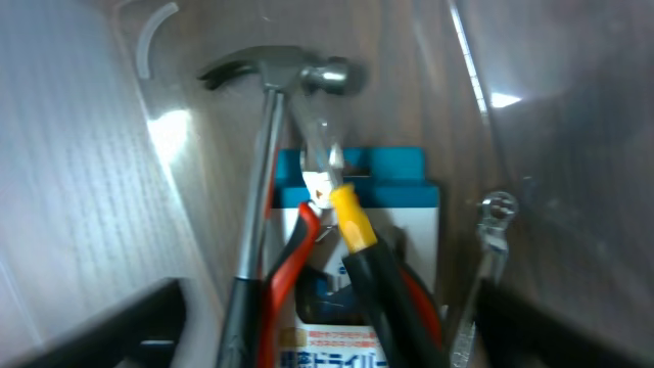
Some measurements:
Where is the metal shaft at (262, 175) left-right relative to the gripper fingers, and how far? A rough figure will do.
About 1 in to the left, I think.
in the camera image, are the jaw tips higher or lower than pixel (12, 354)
The jaw tips are higher in the camera image.
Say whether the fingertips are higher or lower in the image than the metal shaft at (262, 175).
The fingertips are lower in the image.
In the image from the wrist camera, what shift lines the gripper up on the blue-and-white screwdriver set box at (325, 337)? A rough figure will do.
Move the gripper 0 in to the right and 2 in down.
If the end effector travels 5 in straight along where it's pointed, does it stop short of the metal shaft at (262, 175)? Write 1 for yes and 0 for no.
0
